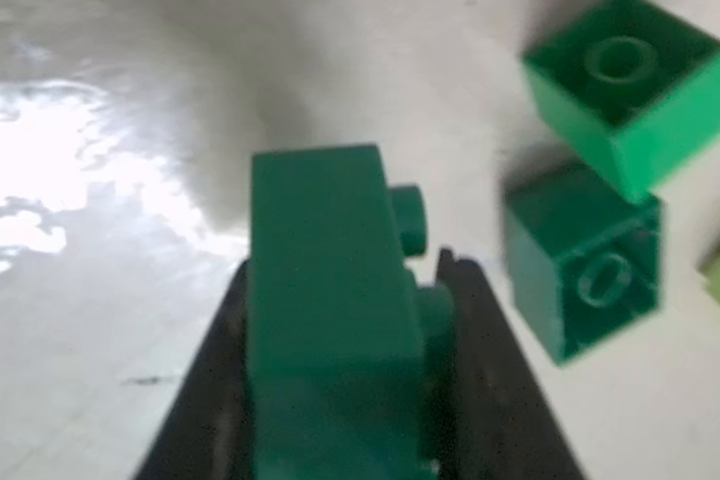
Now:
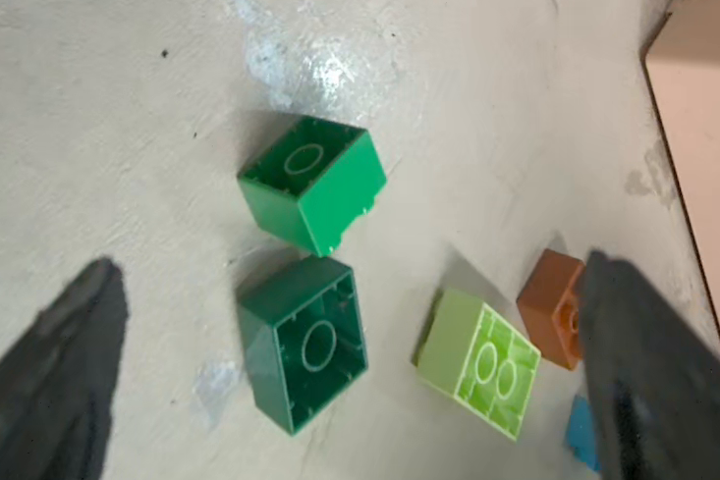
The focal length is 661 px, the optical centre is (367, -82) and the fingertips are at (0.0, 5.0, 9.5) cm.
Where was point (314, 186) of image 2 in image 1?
[643, 119]
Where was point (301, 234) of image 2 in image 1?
[607, 162]
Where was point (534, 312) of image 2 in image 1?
out of view
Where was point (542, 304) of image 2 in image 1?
out of view
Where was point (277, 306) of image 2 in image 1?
[557, 229]
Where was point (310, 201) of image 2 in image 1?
[634, 138]
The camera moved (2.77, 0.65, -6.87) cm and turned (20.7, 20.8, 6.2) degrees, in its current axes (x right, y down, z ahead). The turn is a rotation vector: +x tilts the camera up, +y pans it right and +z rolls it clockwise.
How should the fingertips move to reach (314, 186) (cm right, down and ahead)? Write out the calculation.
Match in image 1: (643, 119)
Lens distortion: small
Corrected for the turn = (643, 119) rotated by (-20.7, -20.8, -6.2) degrees = (447, 369)
Shift in y = 369 − 186 = 183 px
Pixels from centre = 369 − (-82) = 451 px
Depth = (focal length × move down − pixels from centre × move ahead) ÷ shift = (661 × 0.65 − 451 × (-6.87)) ÷ 183 = (429.65 − (-3098.37)) ÷ 183 = 3528.02 ÷ 183 = 19.3 cm
Right of the camera ≈ -1.5 cm
Down from the camera ≈ 7.3 cm
Offset = (right, down, depth) − fingertips = (-1.5, 7.3, 19.3) − (0.0, 5.0, 9.5) = (-1.5, 2.3, 9.8) cm
Would the fingertips close on that exact spot? no
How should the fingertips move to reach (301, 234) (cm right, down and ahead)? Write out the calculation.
Match in image 1: (607, 162)
Lens distortion: small
Corrected for the turn = (607, 162) rotated by (-20.7, -20.8, -6.2) degrees = (421, 436)
Shift in y = 436 − 234 = 202 px
Pixels from centre = 436 − (-82) = 518 px
Depth = (focal length × move down − pixels from centre × move ahead) ÷ shift = (661 × 0.65 − 518 × (-6.87)) ÷ 202 = (429.65 − (-3558.66)) ÷ 202 = 3988.31 ÷ 202 = 19.7 cm
Right of the camera ≈ -2.0 cm
Down from the camera ≈ 8.9 cm
Offset = (right, down, depth) − fingertips = (-2.0, 8.9, 19.7) − (0.0, 5.0, 9.5) = (-2.0, 3.9, 10.2) cm
Would the fingertips close on that exact spot? no
